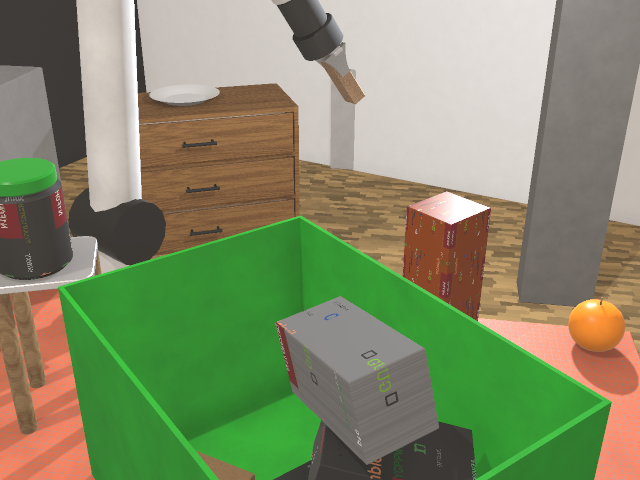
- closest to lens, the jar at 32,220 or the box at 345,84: the jar
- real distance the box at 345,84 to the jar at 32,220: 68 cm
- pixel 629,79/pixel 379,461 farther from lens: pixel 629,79
